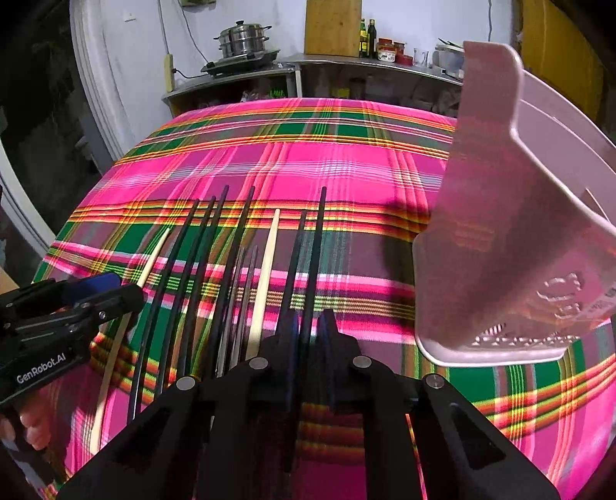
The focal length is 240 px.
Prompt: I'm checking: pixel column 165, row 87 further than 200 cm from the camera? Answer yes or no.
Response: no

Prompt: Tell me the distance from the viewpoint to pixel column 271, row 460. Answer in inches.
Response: 3.3 in

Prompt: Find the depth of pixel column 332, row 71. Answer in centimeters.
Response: 100.3 cm

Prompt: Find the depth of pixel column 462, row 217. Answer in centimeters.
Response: 8.8 cm

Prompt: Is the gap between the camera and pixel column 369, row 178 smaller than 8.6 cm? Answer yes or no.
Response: no

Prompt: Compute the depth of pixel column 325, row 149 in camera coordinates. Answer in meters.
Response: 0.241 m

